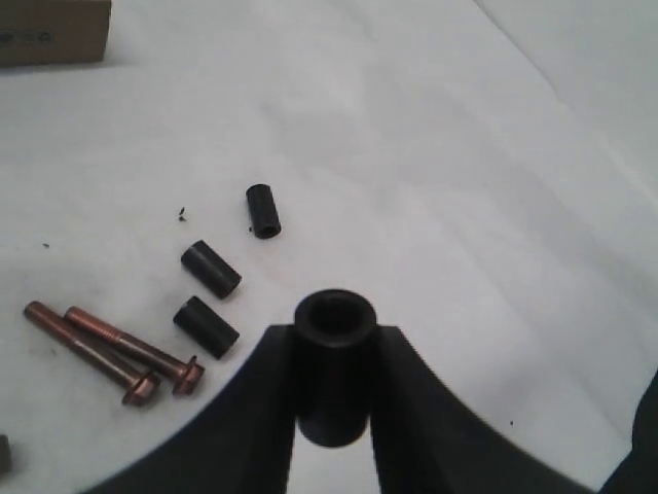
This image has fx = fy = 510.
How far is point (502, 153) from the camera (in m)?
0.53
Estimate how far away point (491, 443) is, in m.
0.07
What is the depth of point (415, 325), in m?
0.35
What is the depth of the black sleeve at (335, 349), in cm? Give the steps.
True size: about 3.5 cm
Endpoints: (335, 289), (335, 447)
Size in the image = 447 - 289 = 158 px
Depth = focal length * true size / size in the image = 510 * 3.5 / 158 = 11.3 cm
